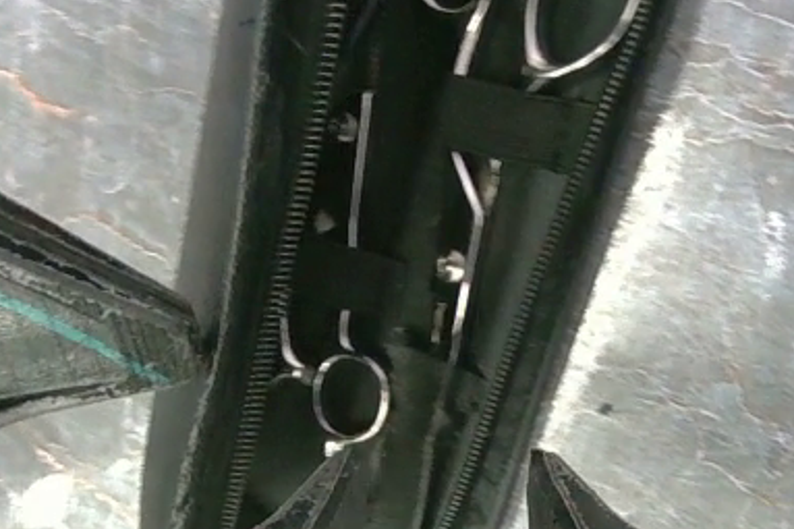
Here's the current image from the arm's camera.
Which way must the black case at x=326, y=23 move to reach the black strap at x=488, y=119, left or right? Right.
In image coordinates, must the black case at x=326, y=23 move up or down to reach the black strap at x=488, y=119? Down.
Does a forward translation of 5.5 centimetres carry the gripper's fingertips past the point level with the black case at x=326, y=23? No.
